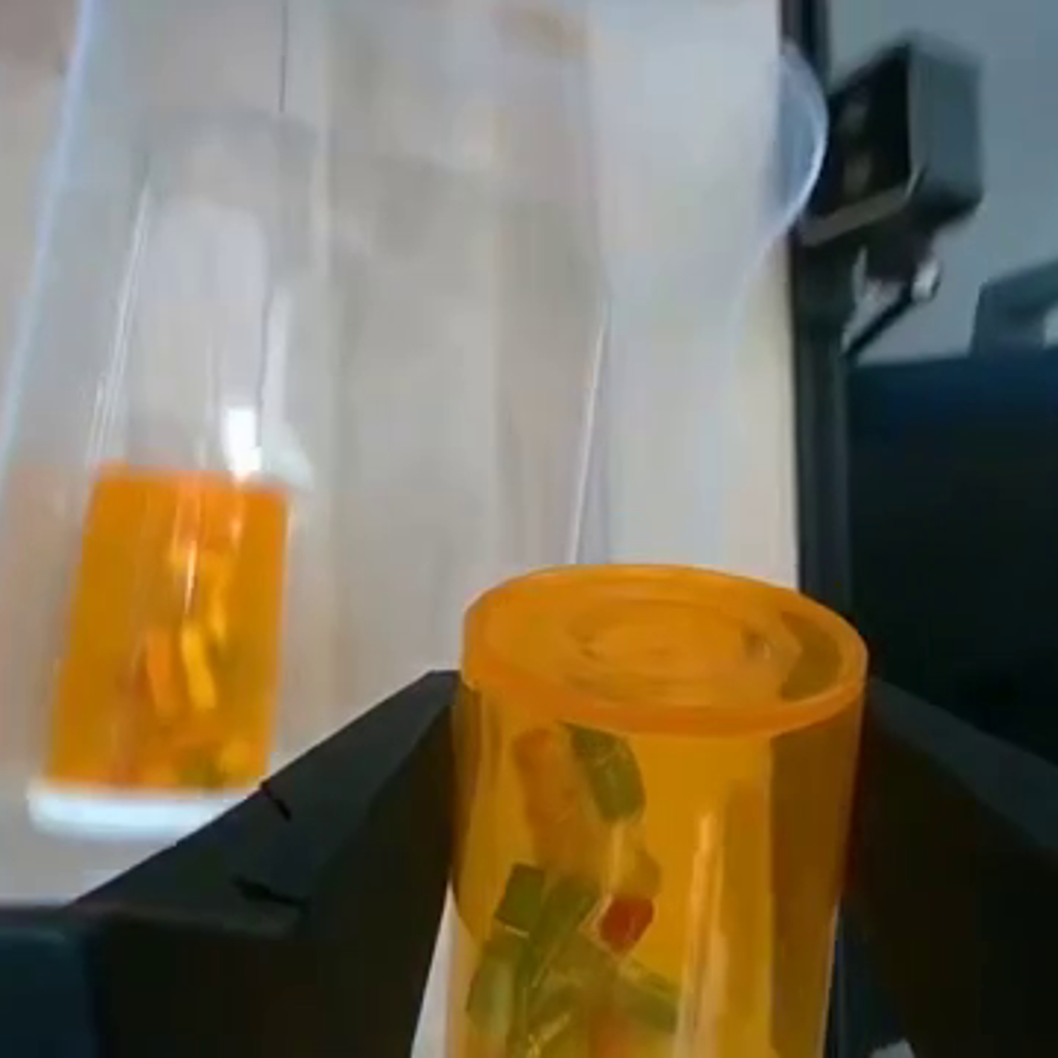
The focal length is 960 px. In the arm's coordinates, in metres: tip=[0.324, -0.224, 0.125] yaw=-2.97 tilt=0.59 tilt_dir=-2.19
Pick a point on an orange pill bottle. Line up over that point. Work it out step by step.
Orange pill bottle: at (648, 794)
Going straight down, the gripper lands at: (363, 643)
Offset right in the picture ≈ -0.018 m, ignoring height (the point only appears right of the landing spot because of the viewpoint)
Offset up in the picture ≈ -0.002 m
Picture right, in the arm's axes = (cos(yaw), sin(yaw)) = (cos(-2.97), sin(-2.97)) = (-0.985, -0.171)
Picture up, in the arm's axes = (-sin(yaw), cos(yaw)) = (0.171, -0.985)
Move = offset right × picture right + offset up × picture up = -0.018 × (-0.985, -0.171) + (-0.002) × (0.171, -0.985) = (0.017, 0.005) m
New position = tip + move = (0.324, -0.224) + (0.017, 0.005) = (0.341, -0.219) m
Length of the move = √(0.017² + 0.005²) = 0.018 m
Lined up to begin with (within 0.02 m)? 0.018 < 0.02, so yes
